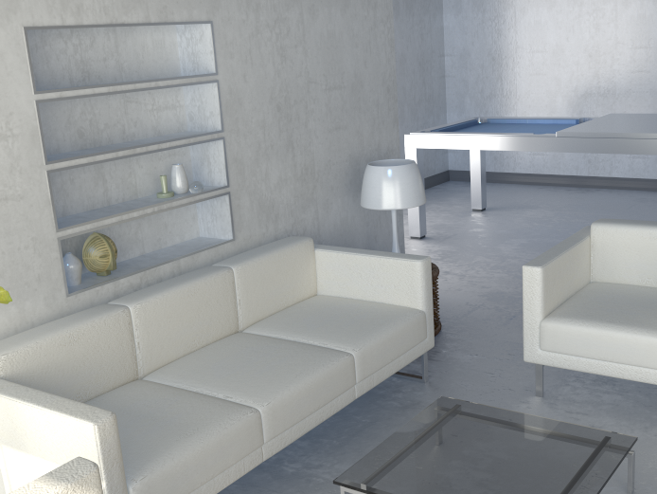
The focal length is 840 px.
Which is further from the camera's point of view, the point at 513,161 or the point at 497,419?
the point at 513,161

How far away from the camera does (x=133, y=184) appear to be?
12.2 ft

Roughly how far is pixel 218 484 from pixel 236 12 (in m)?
2.12

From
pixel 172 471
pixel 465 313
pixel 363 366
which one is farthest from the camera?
pixel 465 313

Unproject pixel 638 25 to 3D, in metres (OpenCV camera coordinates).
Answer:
(2.80, -2.00, 7.47)

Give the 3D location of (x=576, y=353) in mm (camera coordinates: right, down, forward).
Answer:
(1033, 442, 3447)

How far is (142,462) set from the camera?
2.56 metres

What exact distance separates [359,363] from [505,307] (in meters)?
1.72

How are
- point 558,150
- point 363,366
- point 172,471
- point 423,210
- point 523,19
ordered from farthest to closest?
point 523,19
point 423,210
point 558,150
point 363,366
point 172,471

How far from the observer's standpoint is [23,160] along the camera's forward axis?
303cm

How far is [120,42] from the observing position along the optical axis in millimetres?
3596

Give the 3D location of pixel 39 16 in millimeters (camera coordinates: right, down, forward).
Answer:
(-1019, -812, 3037)

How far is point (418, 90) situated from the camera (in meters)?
8.33

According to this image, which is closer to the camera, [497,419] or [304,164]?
[497,419]

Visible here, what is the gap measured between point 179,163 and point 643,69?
5283 mm

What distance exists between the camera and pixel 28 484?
2.04 metres

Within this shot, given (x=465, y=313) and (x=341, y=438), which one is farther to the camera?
(x=465, y=313)

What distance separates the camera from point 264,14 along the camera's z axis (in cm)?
398

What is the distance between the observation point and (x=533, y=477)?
263cm

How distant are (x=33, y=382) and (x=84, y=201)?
92 centimetres

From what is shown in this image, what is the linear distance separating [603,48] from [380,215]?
3.92 meters

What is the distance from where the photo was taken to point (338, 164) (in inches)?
180

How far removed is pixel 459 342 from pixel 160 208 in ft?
5.64
